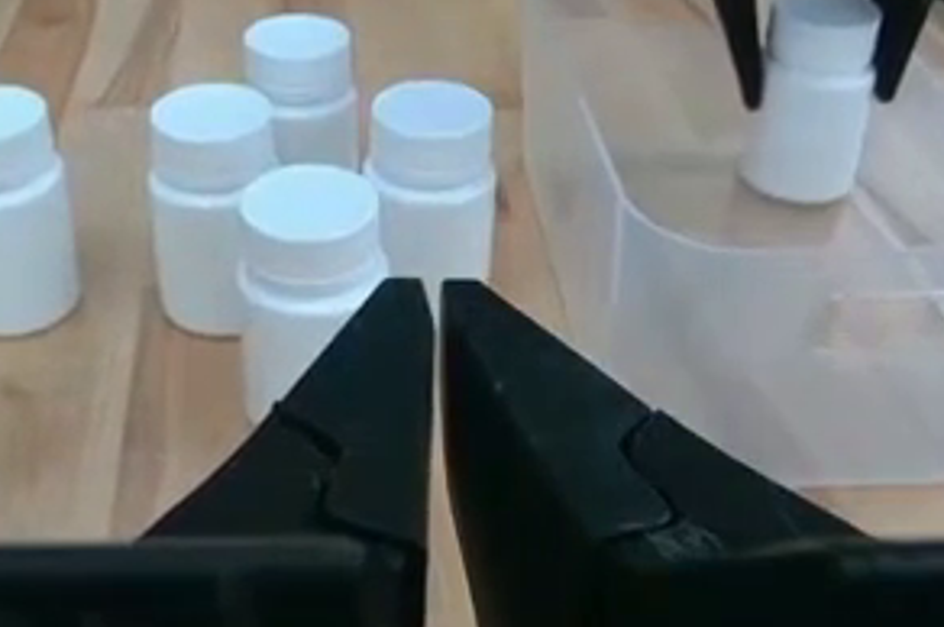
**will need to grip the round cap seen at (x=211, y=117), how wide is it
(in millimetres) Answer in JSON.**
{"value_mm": 33}

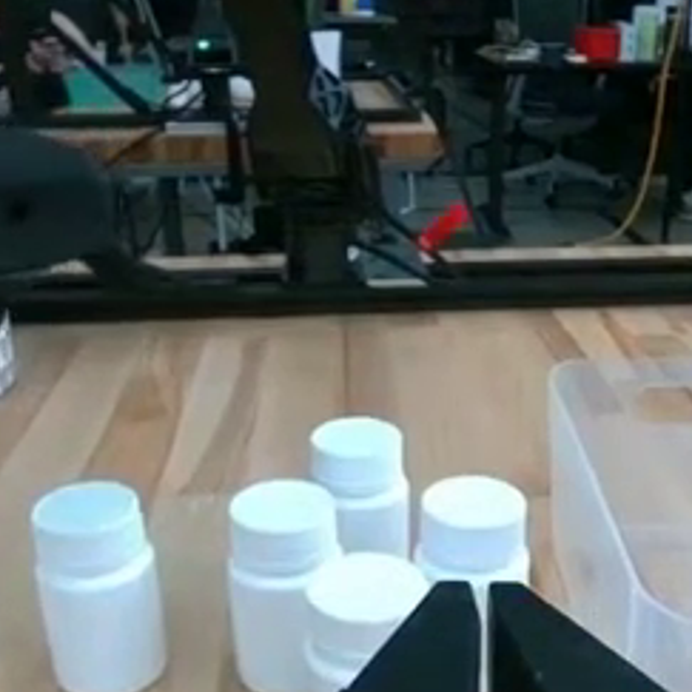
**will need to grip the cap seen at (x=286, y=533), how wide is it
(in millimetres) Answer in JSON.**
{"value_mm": 34}

